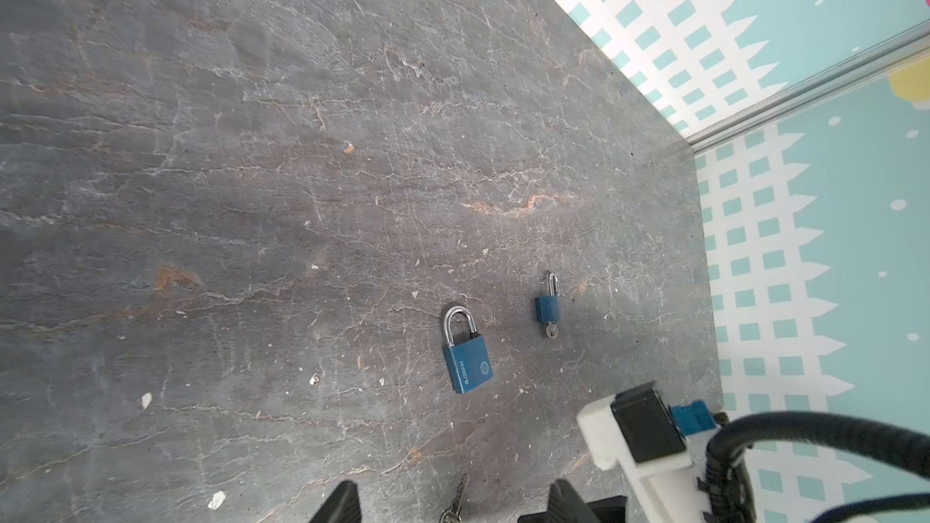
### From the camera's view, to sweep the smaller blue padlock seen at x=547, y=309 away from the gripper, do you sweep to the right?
yes

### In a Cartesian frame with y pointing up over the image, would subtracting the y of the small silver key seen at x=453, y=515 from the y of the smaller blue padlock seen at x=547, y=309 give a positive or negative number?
positive

